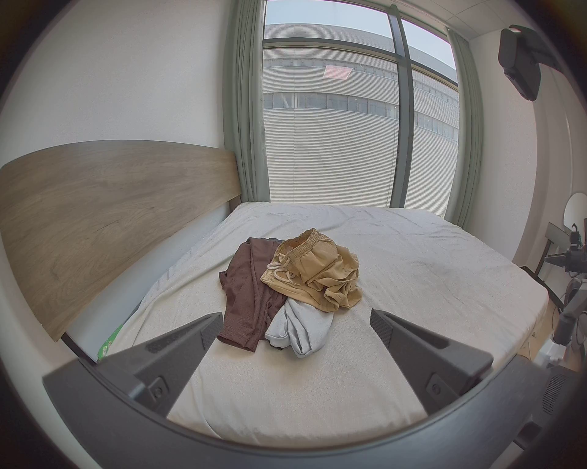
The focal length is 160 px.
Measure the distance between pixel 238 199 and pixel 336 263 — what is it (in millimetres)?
1223

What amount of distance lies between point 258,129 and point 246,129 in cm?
9.7

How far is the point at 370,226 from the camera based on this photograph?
92.6 centimetres

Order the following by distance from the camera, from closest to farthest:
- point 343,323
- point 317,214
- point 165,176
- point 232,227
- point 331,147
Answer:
point 343,323
point 165,176
point 232,227
point 317,214
point 331,147

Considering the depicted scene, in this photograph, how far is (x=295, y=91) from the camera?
115.4 centimetres

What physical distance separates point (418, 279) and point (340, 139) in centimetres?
136.4

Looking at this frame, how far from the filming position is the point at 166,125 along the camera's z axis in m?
0.517

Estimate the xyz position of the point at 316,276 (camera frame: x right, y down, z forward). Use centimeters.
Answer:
(6.3, 11.1, 40.8)

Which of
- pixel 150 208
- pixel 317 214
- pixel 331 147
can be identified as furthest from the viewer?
pixel 331 147

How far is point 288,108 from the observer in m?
1.223

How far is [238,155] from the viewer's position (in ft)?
4.082

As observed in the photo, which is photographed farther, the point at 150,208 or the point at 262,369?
the point at 150,208

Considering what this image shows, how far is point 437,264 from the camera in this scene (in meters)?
0.535

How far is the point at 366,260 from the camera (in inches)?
23.77

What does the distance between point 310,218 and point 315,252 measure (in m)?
0.646

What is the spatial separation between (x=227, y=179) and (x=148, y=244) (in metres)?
0.829

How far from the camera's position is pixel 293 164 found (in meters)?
1.420

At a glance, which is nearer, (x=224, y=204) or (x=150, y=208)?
(x=150, y=208)

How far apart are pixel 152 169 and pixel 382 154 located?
179.7 centimetres

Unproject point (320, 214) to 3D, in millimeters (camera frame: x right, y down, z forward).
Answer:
(200, -146, 1131)

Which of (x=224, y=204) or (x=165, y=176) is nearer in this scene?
(x=165, y=176)

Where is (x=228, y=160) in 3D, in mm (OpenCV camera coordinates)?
(-506, -585, 1130)

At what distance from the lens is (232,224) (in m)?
0.917
